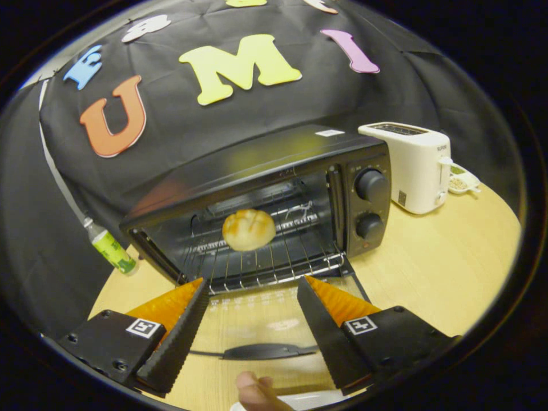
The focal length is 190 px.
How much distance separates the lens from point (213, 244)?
1.009 ft

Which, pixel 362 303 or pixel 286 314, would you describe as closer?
pixel 362 303

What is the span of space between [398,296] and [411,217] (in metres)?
0.19

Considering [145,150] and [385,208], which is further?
[145,150]

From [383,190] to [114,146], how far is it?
73.1 centimetres

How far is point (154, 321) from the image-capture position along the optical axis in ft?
0.21

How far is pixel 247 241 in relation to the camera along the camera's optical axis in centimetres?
21.8

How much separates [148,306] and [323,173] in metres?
0.19

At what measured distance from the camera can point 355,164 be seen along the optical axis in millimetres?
158

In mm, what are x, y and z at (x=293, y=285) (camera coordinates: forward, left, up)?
(243, -30, -129)

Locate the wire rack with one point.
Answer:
(276, 265)

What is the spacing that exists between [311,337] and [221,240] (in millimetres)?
231

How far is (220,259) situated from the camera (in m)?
0.28

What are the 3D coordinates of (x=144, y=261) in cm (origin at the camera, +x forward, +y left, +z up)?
(38.8, 34.0, -16.8)

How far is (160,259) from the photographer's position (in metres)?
0.21

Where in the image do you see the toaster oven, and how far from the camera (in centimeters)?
(282,171), 15.5 centimeters

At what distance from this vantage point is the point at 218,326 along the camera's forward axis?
198 millimetres

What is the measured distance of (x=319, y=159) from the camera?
0.15 meters

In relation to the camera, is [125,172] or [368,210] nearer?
[368,210]
